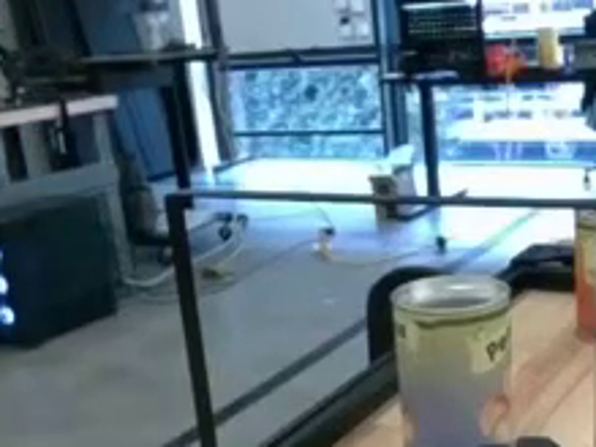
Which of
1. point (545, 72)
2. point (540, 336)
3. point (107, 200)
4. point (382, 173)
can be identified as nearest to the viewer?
point (540, 336)

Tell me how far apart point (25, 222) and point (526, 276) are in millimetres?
2807

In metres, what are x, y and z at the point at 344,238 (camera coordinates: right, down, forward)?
(0.241, 0.077, 4.402)

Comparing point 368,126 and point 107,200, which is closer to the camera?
point 107,200

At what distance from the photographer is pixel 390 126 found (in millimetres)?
4868

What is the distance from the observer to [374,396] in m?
0.589

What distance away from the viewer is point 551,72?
396.0 centimetres

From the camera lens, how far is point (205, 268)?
4.073 m

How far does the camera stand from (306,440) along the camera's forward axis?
0.524 m

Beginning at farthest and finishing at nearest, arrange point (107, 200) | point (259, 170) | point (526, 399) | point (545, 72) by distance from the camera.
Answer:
point (259, 170) → point (545, 72) → point (107, 200) → point (526, 399)

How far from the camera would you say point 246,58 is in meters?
5.225

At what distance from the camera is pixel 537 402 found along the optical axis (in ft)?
1.855

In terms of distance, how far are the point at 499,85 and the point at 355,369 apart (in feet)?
6.481

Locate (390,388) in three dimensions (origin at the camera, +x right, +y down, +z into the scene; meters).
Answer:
(0.065, 0.115, 0.607)

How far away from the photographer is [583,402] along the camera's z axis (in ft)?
1.823

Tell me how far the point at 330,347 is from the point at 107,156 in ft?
4.962

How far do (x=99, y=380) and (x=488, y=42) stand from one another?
8.070ft

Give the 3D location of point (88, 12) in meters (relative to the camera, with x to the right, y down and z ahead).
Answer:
(-1.001, -1.021, 4.663)

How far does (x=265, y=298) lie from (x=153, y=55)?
4.812ft

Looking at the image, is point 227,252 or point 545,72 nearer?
point 545,72

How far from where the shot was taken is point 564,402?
1.836ft

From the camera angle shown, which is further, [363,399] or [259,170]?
[259,170]

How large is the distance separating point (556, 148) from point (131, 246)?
7.090 ft
